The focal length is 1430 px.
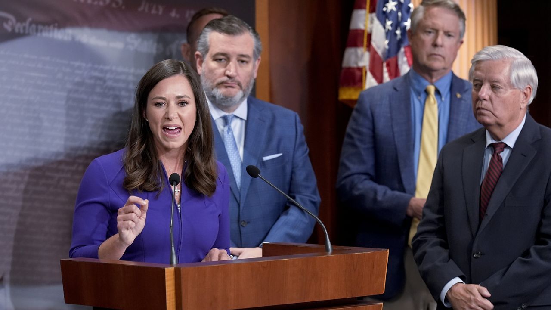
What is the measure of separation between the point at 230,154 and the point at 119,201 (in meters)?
2.38

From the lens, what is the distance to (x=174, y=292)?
12.0ft

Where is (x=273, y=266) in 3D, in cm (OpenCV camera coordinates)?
(-1, 31, 396)

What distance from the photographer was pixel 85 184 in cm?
496

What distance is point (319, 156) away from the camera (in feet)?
34.3

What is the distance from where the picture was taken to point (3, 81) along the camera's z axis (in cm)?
662

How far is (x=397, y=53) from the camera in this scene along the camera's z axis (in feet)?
32.7

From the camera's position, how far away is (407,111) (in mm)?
7969

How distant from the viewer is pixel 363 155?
8008 mm

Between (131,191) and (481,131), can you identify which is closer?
(131,191)

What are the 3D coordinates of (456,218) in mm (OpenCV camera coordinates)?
(781, 275, 6180)

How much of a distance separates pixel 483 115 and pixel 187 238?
1.69 meters

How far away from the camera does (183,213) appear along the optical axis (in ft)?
16.7

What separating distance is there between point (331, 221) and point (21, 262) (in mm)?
4158

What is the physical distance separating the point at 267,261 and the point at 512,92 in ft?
8.04

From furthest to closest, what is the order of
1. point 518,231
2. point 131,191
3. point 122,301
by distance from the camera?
point 518,231 > point 131,191 > point 122,301

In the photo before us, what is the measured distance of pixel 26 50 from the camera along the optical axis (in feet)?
22.4

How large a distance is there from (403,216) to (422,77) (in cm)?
98

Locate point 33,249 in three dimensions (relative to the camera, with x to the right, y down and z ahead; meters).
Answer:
(-1.15, 0.45, 6.82)

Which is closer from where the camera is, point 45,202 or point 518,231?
point 518,231

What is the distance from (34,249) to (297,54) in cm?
369

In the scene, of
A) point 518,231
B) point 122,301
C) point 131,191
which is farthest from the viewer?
point 518,231
